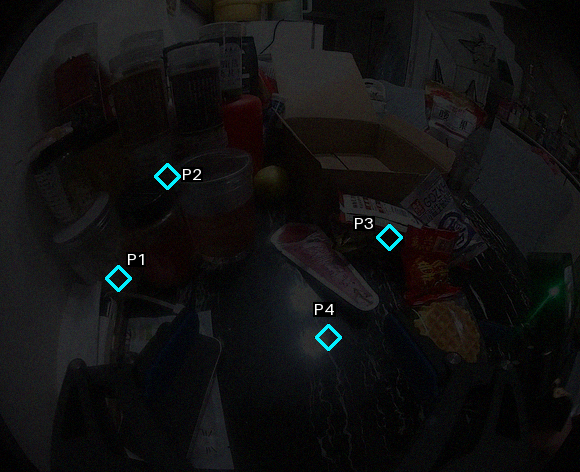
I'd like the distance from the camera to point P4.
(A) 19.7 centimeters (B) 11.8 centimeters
A
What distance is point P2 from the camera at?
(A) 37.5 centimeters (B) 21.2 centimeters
B
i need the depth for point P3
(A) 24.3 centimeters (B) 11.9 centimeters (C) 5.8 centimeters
A
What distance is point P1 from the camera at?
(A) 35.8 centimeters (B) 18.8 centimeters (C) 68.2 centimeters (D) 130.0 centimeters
B
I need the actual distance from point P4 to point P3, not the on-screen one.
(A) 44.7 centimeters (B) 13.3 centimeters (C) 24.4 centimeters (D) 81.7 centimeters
B
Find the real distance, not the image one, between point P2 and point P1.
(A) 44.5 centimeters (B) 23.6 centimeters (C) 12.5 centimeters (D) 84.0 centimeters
C
